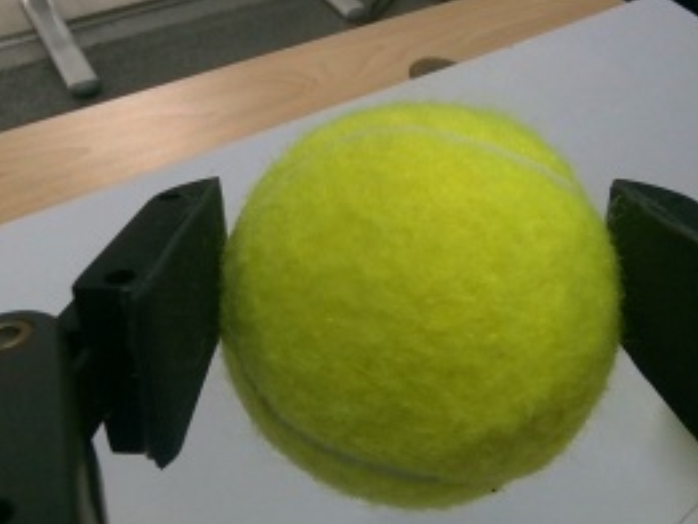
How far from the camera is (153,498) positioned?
228mm

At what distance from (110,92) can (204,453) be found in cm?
139.7

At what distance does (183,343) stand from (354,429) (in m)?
0.03

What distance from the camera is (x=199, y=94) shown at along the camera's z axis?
1.382ft

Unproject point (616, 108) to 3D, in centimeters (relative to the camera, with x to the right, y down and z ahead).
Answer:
(19.5, -11.2, 41.5)

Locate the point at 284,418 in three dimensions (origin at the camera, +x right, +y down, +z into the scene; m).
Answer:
(-0.010, 0.026, 0.096)

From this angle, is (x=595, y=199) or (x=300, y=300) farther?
(x=595, y=199)

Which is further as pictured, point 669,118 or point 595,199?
point 669,118

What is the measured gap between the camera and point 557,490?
240 mm

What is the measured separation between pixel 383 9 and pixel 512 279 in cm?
183.5

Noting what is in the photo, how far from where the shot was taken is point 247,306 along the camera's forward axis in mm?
97

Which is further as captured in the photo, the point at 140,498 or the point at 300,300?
the point at 140,498

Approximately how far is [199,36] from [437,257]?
1711 millimetres

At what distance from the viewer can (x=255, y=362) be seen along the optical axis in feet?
0.32

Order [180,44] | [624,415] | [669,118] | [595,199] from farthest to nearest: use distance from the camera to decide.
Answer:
[180,44]
[669,118]
[595,199]
[624,415]

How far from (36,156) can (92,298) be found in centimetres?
34.5

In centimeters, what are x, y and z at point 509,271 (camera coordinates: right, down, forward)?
(2.4, 0.1, 8.5)

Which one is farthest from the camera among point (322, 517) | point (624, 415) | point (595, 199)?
point (595, 199)

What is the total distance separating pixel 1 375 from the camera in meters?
0.07

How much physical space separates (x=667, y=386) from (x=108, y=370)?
0.276 feet

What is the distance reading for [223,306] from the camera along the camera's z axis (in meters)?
0.10

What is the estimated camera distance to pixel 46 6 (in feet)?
5.15

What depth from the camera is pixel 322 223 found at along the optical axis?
0.293 ft
